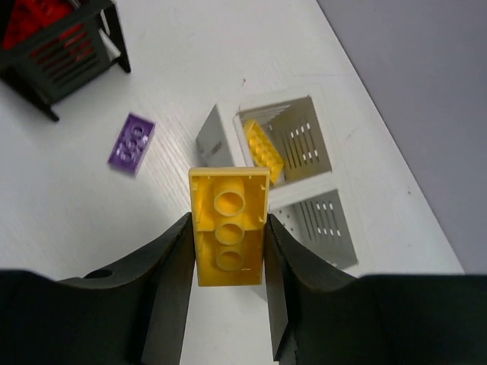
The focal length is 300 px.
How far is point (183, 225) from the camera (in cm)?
12.4
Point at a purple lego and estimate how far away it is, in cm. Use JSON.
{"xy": [135, 133], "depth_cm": 34.2}
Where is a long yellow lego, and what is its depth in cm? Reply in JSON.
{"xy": [229, 195], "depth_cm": 13.3}
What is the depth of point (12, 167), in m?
0.325
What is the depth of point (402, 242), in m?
0.452
